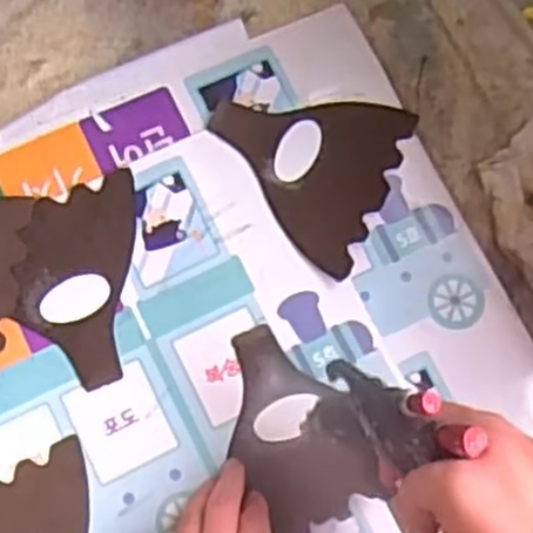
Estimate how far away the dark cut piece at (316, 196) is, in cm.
61.8
